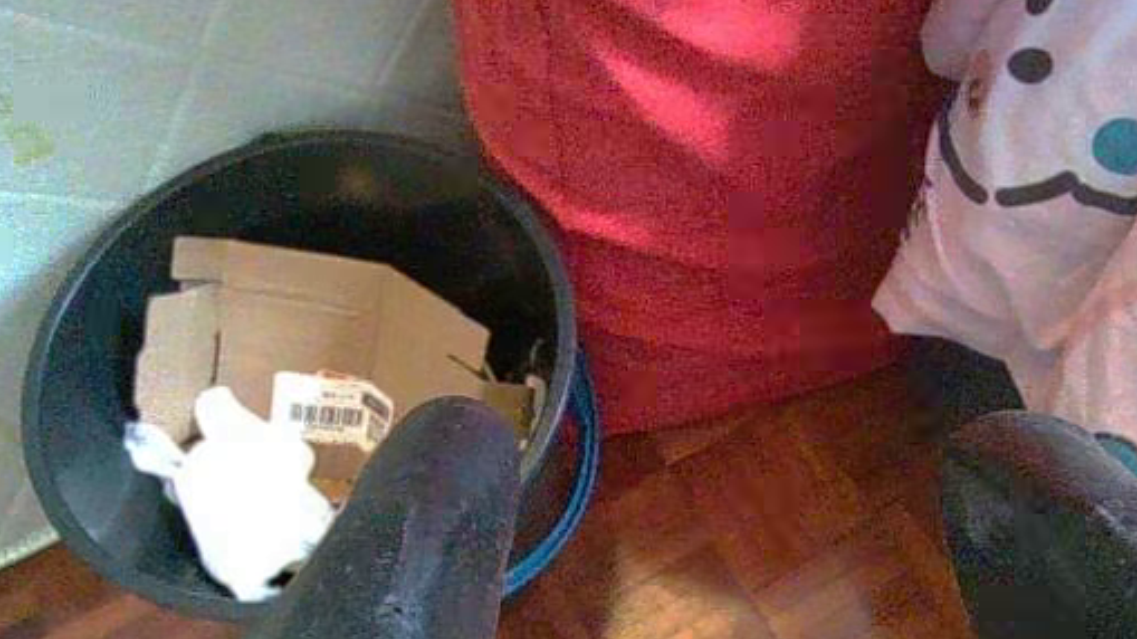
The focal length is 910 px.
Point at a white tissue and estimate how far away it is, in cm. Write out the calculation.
Pixel: (258, 517)
Edges: (188, 519), (299, 441)
Apparent span = sqrt((299 - 188)^2 + (519 - 441)^2) = 136 px
Actual span: about 8.0 cm
Distance = focal length * actual span / apparent span = 910 * 8.0 / 136 = 53.5 cm
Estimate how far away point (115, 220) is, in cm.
53.3
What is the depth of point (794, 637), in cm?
71.0
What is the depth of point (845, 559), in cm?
73.4
